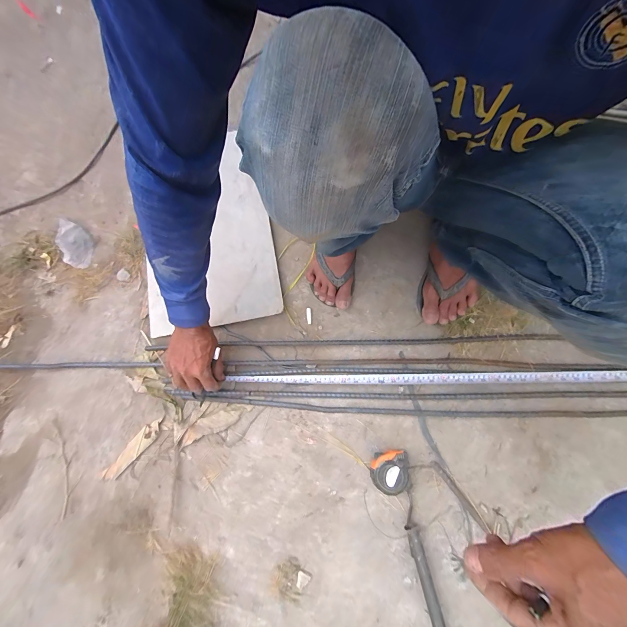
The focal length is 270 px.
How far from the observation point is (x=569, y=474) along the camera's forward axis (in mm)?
486

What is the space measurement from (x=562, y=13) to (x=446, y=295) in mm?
427

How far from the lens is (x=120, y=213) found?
2.249 ft

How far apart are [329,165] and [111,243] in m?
0.731

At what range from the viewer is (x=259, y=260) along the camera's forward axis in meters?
0.626

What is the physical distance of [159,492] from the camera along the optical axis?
501 mm

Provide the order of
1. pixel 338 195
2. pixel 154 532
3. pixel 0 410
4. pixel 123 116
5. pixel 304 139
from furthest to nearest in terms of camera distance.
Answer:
pixel 0 410 → pixel 154 532 → pixel 123 116 → pixel 338 195 → pixel 304 139

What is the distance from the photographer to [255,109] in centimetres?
16.7

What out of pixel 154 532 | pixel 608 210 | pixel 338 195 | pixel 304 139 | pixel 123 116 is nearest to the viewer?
pixel 304 139

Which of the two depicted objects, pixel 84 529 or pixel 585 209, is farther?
pixel 84 529

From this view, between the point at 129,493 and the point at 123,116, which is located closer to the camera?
the point at 123,116

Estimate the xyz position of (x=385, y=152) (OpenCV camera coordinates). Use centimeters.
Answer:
(4.2, -9.3, 15.9)

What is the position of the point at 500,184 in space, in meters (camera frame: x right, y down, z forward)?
(0.205, -0.141, 0.300)

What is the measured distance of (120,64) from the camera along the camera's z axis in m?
0.230

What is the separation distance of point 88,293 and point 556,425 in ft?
3.365

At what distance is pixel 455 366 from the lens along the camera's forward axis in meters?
0.551

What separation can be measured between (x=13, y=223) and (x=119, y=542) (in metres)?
0.801

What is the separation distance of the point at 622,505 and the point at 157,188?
0.505 meters

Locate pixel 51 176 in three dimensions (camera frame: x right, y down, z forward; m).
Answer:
(-0.679, -0.355, 0.708)

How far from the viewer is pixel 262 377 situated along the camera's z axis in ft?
1.833

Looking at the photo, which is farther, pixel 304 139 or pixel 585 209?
pixel 585 209

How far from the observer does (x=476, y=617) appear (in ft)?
1.408

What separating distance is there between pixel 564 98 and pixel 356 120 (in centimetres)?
21.2
